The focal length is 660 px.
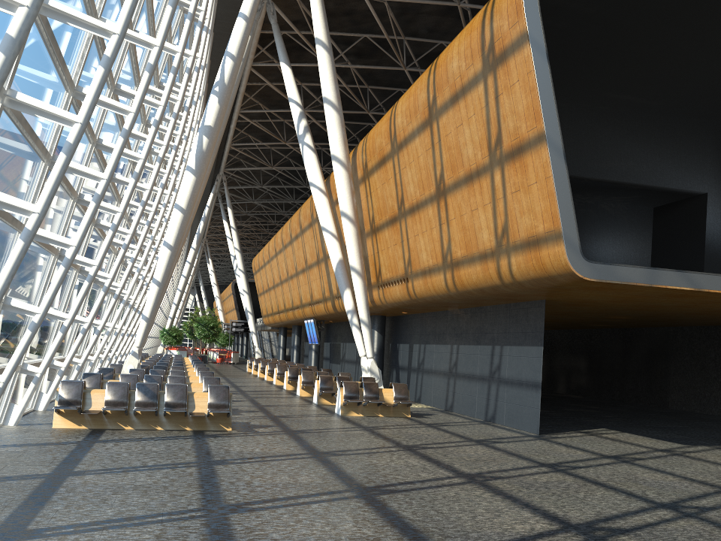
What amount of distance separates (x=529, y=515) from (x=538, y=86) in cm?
701

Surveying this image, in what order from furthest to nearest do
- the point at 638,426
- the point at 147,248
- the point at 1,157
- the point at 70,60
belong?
the point at 147,248 > the point at 638,426 > the point at 70,60 > the point at 1,157

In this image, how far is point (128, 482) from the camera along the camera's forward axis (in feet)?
25.3

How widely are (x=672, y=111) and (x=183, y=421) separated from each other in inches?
595

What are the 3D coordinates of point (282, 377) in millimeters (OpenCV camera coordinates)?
(-3369, 4623, 28351)

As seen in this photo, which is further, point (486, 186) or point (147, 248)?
point (147, 248)

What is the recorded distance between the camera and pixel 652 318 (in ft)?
63.1

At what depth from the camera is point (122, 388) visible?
12.4m

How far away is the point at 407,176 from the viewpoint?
55.8 feet

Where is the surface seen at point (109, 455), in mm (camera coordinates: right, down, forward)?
(-3657, 2682, 9384)

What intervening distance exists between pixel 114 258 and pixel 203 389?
689 centimetres

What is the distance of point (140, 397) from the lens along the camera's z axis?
12418mm

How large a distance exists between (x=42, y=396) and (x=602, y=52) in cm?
1440

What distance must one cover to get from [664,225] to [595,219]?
2.13 m

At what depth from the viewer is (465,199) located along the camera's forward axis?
1411 cm

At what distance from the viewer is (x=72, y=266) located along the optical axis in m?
14.2

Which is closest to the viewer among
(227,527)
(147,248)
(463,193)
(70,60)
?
(227,527)

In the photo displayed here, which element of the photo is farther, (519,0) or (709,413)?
(709,413)

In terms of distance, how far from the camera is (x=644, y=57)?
15096mm

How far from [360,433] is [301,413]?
3776 mm

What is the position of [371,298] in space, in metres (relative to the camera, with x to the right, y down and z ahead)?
(0.36, 0.93, 21.82)

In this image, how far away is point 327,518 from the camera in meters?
6.45

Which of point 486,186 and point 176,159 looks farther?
point 176,159
